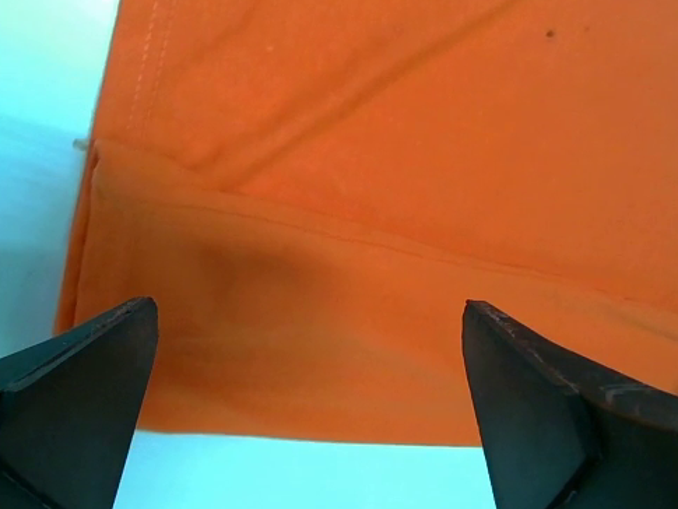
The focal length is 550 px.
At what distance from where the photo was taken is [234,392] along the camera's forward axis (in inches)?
10.16

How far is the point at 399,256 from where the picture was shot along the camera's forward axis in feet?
0.866

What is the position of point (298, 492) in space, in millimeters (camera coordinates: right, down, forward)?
(-22, 128, 294)

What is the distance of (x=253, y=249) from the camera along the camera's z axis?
23.6 cm

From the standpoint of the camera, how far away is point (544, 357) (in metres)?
0.100

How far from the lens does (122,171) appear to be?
0.206 m

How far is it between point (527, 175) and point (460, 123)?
4.9 centimetres

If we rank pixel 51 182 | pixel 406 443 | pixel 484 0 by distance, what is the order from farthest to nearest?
pixel 406 443
pixel 484 0
pixel 51 182

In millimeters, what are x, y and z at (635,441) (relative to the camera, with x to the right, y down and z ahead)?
(35, 22, 66)

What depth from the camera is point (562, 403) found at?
8.6 cm

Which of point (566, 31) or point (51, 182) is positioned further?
point (566, 31)

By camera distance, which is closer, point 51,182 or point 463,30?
point 51,182

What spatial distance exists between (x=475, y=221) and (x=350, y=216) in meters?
0.068

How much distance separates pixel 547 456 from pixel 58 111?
192mm

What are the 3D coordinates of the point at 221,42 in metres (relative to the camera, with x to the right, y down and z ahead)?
(-0.045, -0.081, 0.207)

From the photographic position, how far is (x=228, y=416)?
26.1 centimetres

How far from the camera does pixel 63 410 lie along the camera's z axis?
0.323ft

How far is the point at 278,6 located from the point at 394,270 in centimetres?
12.8

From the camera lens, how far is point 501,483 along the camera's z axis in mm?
117

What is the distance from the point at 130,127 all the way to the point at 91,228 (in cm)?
4.2

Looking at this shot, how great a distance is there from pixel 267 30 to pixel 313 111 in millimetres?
37

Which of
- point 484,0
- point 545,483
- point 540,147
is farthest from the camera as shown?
point 540,147

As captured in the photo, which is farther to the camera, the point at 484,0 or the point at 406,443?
the point at 406,443
